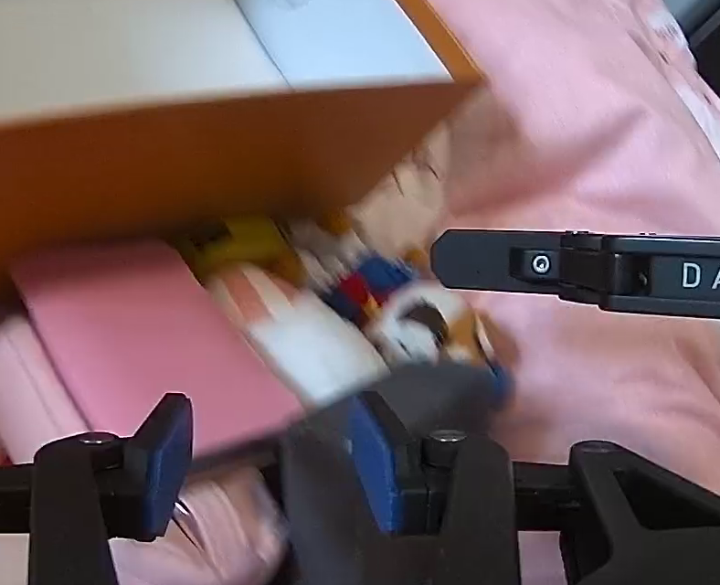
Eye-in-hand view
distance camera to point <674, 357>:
12.8 in
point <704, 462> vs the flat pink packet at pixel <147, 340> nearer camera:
The flat pink packet at pixel <147, 340>
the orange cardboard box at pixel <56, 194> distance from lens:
7.7 in
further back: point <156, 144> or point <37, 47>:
Point <37, 47>
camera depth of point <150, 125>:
7.6 in
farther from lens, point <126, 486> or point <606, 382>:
Point <606, 382>
